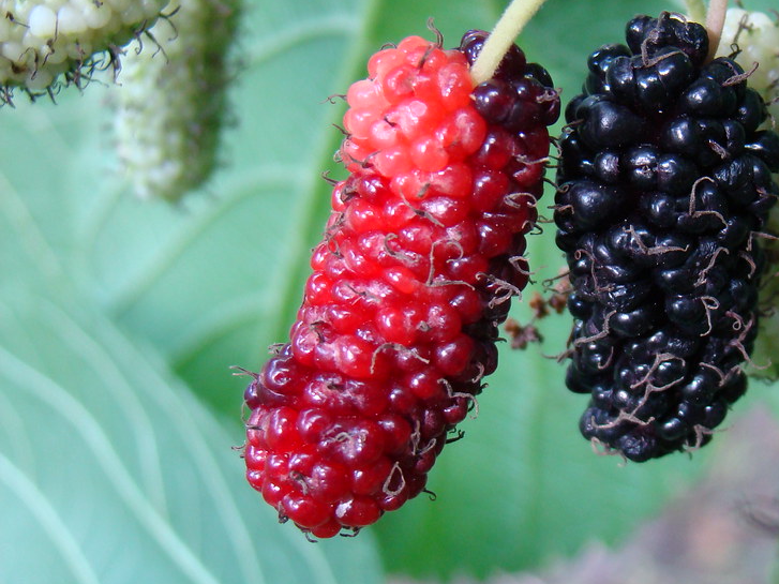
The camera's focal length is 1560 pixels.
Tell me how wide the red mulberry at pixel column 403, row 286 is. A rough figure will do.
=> ~1 cm
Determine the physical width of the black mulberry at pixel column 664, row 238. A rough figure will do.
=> ~1 cm
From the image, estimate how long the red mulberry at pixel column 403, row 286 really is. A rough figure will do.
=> ~3 cm
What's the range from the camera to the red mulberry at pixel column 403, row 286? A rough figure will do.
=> ~9 cm
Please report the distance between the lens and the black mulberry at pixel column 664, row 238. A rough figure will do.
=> ~9 cm
